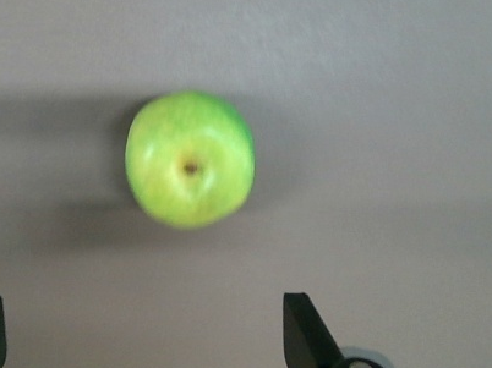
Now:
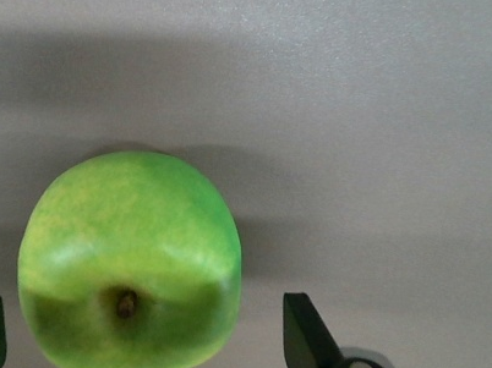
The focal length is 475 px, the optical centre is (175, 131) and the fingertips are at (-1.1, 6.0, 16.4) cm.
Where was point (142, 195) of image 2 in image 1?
[196, 105]
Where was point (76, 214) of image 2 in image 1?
[161, 117]
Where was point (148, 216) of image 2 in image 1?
[201, 115]
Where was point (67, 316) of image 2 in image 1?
[159, 173]
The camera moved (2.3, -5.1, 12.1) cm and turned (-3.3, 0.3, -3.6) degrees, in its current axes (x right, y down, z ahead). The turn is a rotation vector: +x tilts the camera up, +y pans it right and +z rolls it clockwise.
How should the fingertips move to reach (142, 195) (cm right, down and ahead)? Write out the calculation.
In image 1: (196, 105)
Lens distortion: small
With the camera's turn undone = (196, 105) rotated by (3.3, -0.3, 3.6) degrees = (196, 79)
Parallax in y = 79 - 195 = -116 px
Pixels from centre = 79 - 131 = -52 px
Depth = (focal length · move down - pixels from centre · move ahead) / parallax = (475 · (-5.1) - (-52) · 12.1) / (-116) = (-2422.5 - (-629.2)) / (-116) = -1793.3 / (-116) = 15.5 cm
Right of the camera = (x - centre x) · depth / focal length = (142 - 175) · 15.5 / 475 = -1.1 cm
Down from the camera = (y - centre y) · depth / focal length = (195 - 131) · 15.5 / 475 = 2.1 cm
Offset = (right, down, depth) - fingertips = (-1.1, 2.1, 15.5) - (-1.1, 6.0, 16.4) = (0.0, -3.9, -0.9) cm
Is that point where the fingertips would close? no
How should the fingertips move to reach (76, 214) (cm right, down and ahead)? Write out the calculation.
In image 1: (161, 117)
Lens distortion: small
With the camera's turn undone = (161, 117) rotated by (3.3, -0.3, 3.6) degrees = (160, 89)
Parallax in y = 89 - 214 = -125 px
Pixels from centre = 89 - 131 = -42 px
Depth = (focal length · move down - pixels from centre · move ahead) / parallax = (475 · (-5.1) - (-42) · 12.1) / (-125) = (-2422.5 - (-508.2)) / (-125) = -1914.3 / (-125) = 15.3 cm
Right of the camera = (x - centre x) · depth / focal length = (76 - 175) · 15.3 / 475 = -3.2 cm
Down from the camera = (y - centre y) · depth / focal length = (214 - 131) · 15.3 / 475 = 2.7 cm
Offset = (right, down, depth) - fingertips = (-3.2, 2.7, 15.3) - (-1.1, 6.0, 16.4) = (-2.1, -3.3, -1.1) cm
Is that point where the fingertips would close? no
